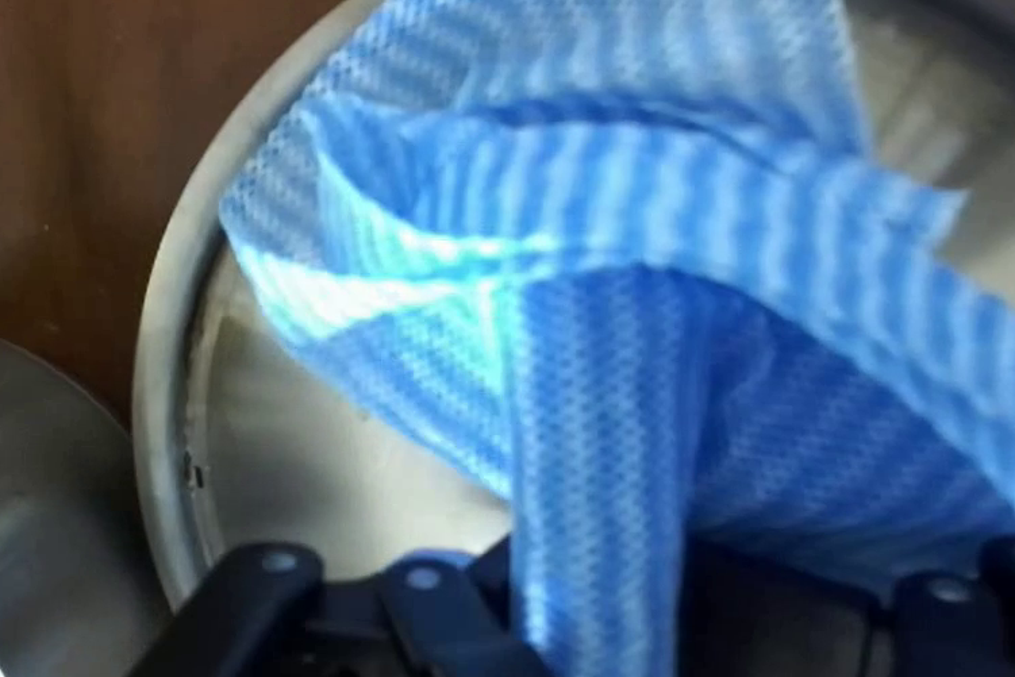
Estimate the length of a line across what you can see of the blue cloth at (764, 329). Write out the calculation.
True size ≈ 6.9 cm
Endpoints: (514, 536), (932, 190)
Size in the image = √((932 − 514)² + (536 − 190)²) = 543 px
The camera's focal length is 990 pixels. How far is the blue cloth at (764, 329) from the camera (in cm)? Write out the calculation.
Depth = focal length × true size / size in the image = 990 × 6.9 / 543 = 12.6 cm
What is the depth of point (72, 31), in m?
0.217
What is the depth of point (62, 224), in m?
0.234
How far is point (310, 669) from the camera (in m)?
0.111
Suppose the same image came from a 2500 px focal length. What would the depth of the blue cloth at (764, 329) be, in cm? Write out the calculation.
Depth = focal length × true size / size in the image = 2500 × 6.9 / 543 = 31.8 cm
